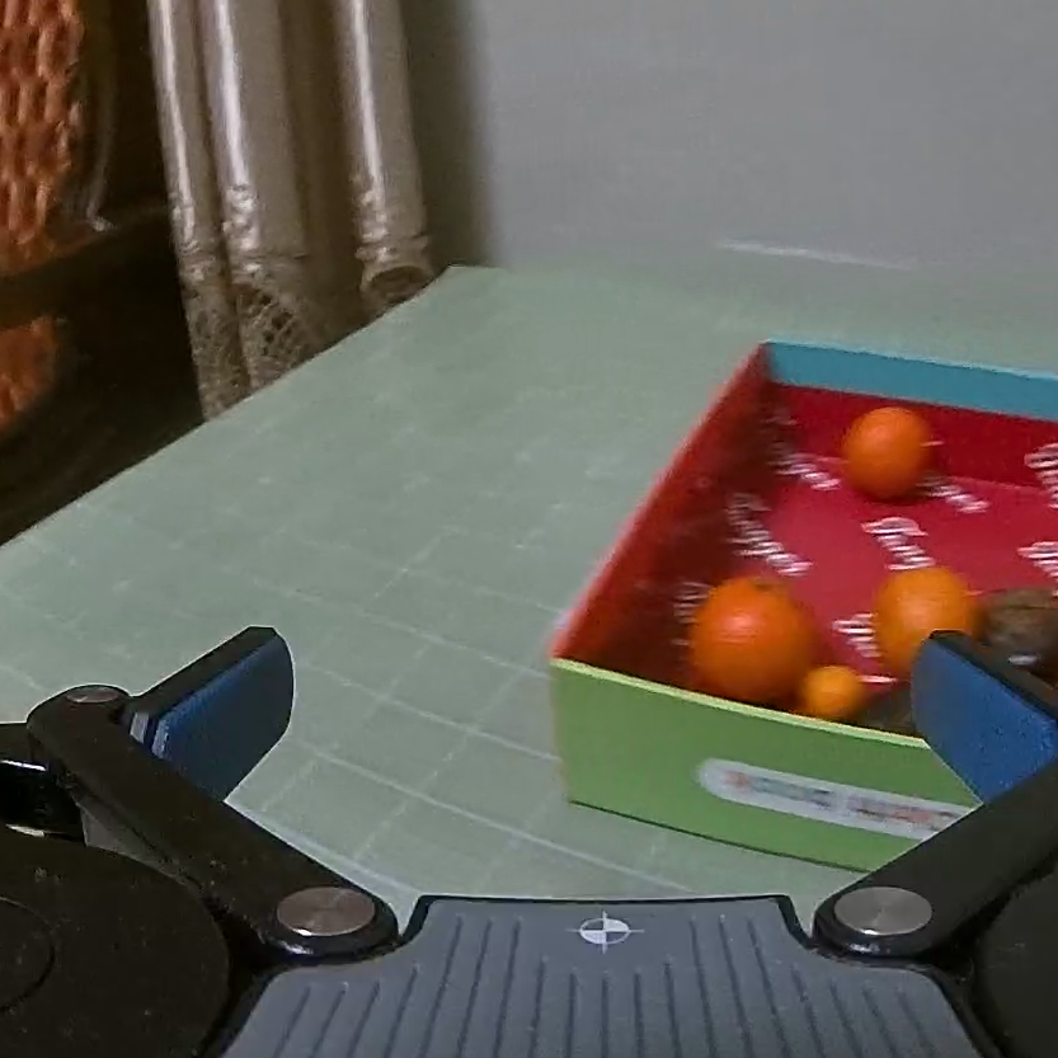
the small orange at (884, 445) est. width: 3.9 centimeters.
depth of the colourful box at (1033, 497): 40.7 centimeters.
